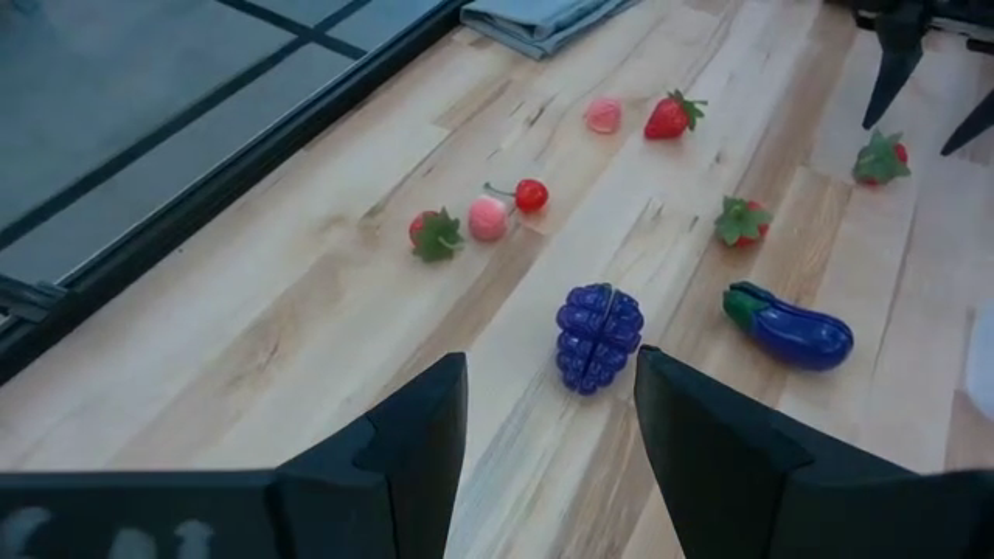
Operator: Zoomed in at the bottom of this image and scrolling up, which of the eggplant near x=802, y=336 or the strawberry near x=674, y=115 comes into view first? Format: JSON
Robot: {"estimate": "the eggplant"}
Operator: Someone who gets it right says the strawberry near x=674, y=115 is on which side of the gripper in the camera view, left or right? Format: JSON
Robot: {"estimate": "right"}
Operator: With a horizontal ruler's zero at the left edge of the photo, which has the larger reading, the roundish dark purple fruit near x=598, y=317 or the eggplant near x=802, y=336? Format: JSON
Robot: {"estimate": "the eggplant"}
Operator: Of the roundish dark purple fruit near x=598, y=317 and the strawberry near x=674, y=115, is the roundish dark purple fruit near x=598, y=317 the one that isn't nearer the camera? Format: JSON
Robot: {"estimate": "no"}
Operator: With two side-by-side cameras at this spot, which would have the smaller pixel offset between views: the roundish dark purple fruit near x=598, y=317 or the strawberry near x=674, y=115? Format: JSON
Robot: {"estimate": "the strawberry"}
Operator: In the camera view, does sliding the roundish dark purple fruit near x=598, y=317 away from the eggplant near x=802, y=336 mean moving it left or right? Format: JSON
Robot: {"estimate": "left"}
